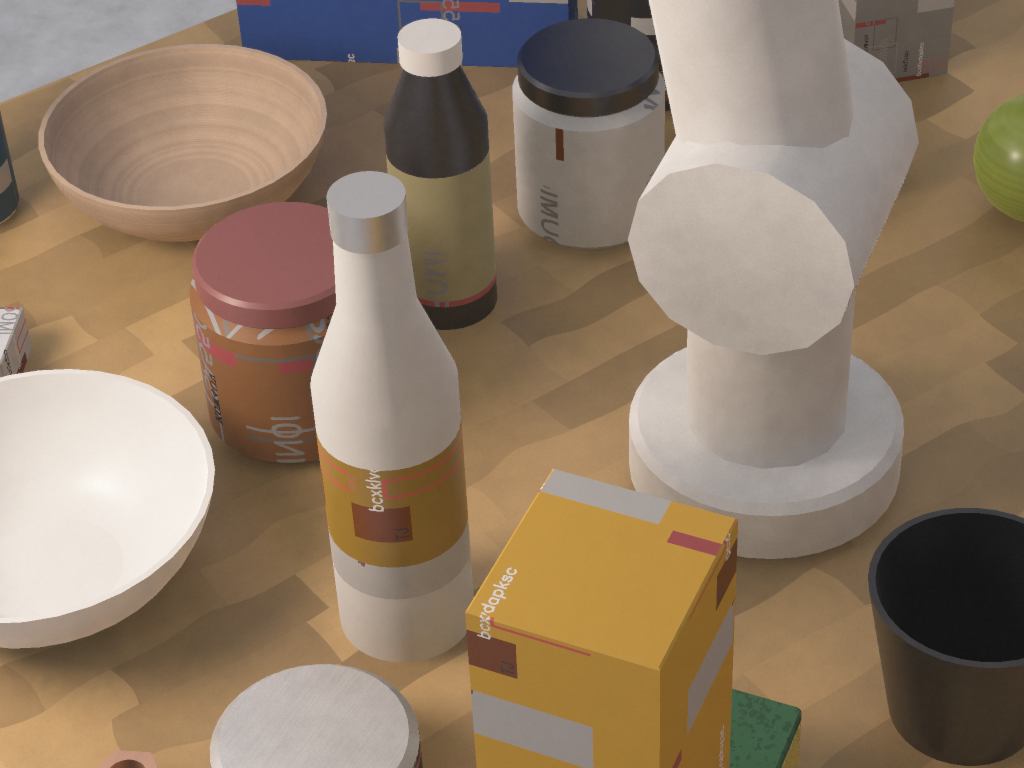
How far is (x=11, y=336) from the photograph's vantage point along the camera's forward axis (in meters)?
1.144

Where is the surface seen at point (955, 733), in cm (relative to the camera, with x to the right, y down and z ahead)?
(17.9, 14.1, 93.6)

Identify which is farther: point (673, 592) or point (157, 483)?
point (157, 483)

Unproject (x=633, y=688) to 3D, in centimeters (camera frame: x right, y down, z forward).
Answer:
(3.8, 9.6, 73.4)

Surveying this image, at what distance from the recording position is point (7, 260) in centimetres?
123.5

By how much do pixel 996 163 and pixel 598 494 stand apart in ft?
1.607

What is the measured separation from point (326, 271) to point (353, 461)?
0.150m

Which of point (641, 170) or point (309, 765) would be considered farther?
point (641, 170)

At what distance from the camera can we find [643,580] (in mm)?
751

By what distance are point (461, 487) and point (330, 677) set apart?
0.313 ft

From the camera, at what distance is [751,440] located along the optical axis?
3.387 ft

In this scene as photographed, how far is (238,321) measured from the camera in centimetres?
105.0

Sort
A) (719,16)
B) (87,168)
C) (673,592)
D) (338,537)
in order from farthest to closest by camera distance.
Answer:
(87,168)
(338,537)
(719,16)
(673,592)

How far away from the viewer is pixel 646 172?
1198 millimetres

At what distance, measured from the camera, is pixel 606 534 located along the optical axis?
2.519 ft

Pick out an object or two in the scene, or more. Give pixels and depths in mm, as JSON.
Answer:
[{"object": "cup", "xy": [958, 614], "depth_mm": 985}, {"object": "bowl", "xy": [183, 138], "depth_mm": 1300}]

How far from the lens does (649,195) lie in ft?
3.098

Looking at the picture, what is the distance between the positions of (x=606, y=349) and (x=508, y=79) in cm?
24.9
